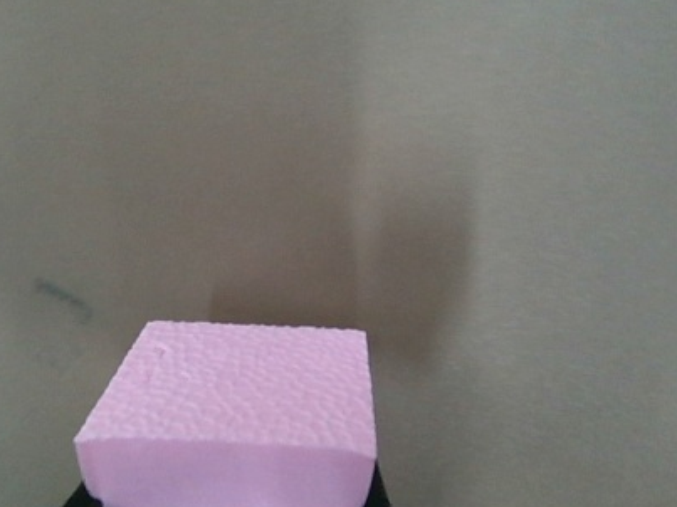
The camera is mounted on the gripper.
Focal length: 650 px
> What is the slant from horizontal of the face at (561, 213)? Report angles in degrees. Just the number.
0
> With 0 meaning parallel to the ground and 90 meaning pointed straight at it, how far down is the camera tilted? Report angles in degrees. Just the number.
79
